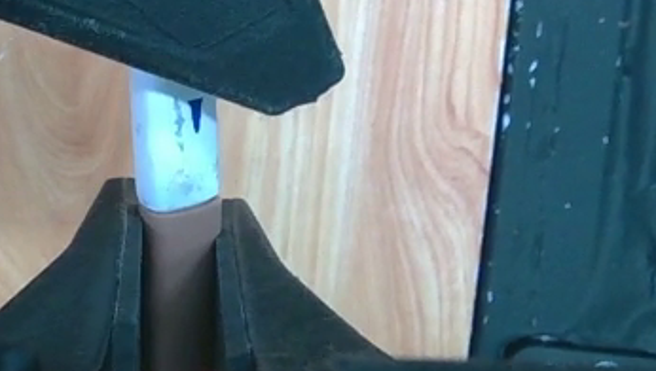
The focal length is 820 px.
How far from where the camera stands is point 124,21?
0.325 ft

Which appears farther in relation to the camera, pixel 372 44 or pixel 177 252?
pixel 372 44

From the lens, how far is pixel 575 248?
339 mm

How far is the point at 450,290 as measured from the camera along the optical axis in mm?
340

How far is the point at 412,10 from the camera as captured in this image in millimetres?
324

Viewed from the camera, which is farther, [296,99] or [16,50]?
[16,50]

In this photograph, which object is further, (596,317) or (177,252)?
(596,317)

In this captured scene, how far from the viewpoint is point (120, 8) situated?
9.9 cm

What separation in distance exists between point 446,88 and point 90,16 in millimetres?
244

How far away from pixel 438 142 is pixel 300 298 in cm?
24.0

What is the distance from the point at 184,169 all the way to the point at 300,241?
224mm

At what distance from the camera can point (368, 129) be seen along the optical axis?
0.329m

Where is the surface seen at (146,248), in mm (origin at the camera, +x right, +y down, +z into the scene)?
(-26, 9, 114)

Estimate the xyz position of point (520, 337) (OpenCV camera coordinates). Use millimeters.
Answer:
(73, 59, 344)

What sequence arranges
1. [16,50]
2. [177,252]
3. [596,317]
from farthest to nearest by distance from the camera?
[596,317] → [16,50] → [177,252]

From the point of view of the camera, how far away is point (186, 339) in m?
0.112

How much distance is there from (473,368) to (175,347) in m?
0.081

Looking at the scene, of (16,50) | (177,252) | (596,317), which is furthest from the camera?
(596,317)

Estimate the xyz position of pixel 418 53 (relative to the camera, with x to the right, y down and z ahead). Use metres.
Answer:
(0.034, -0.052, 0.326)

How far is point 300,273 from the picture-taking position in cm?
33.6

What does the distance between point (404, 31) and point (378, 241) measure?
0.083 metres

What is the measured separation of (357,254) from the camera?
0.336 m

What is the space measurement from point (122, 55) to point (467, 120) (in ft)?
0.802
